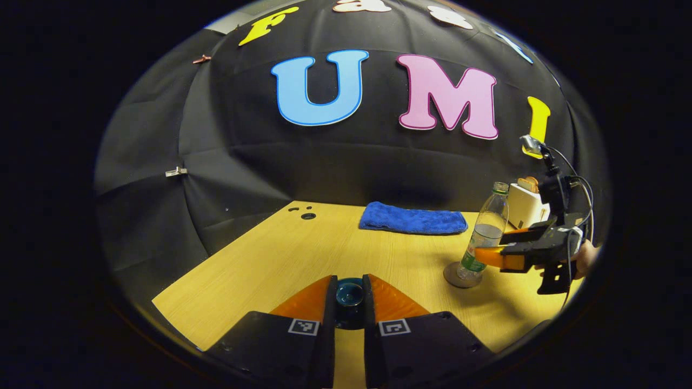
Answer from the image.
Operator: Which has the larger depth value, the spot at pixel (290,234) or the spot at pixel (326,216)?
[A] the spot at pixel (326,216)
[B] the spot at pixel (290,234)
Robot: [A]
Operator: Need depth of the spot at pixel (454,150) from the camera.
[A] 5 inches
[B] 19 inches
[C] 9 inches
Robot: [B]
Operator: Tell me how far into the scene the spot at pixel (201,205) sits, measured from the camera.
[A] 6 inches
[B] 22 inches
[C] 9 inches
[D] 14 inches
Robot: [B]
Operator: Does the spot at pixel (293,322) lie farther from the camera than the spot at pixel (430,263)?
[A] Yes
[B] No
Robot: [B]
